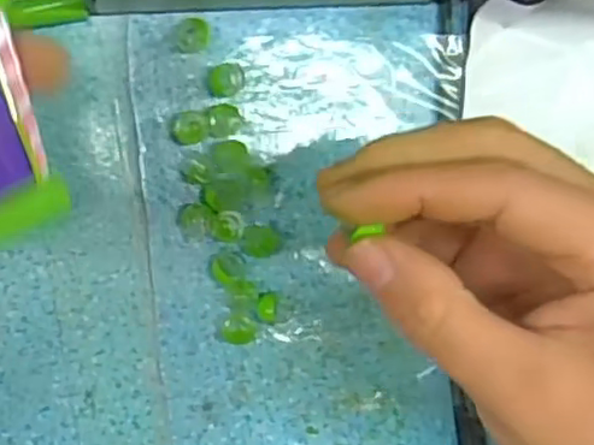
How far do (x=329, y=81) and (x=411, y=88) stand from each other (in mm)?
31

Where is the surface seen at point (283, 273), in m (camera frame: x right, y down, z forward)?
(-0.006, 0.020, 0.284)

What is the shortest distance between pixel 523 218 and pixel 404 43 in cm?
11.7

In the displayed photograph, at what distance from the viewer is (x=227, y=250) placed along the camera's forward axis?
27.5cm

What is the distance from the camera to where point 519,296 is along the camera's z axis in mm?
226

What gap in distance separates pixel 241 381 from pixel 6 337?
9.2cm

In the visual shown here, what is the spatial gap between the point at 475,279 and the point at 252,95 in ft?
0.340

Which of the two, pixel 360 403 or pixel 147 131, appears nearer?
pixel 147 131

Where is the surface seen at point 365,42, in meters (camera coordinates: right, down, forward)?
(0.024, -0.067, 0.281)

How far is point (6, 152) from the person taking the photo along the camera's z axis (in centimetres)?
17.6

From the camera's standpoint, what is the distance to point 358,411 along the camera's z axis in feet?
0.968

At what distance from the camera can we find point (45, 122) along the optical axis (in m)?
0.258

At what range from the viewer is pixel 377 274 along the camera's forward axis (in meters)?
0.201

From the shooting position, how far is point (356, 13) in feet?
0.912

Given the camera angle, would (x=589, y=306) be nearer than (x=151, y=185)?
Yes

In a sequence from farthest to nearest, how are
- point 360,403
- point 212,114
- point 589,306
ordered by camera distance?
point 360,403 > point 212,114 > point 589,306

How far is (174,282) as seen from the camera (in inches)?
10.79

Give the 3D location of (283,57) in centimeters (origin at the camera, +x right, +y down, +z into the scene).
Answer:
(-0.6, -6.2, 27.5)

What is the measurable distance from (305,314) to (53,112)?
0.123 meters

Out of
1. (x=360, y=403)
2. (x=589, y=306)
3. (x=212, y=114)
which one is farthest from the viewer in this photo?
(x=360, y=403)

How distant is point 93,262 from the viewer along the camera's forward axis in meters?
0.269

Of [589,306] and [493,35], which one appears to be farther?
[493,35]

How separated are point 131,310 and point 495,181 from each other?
0.481 feet
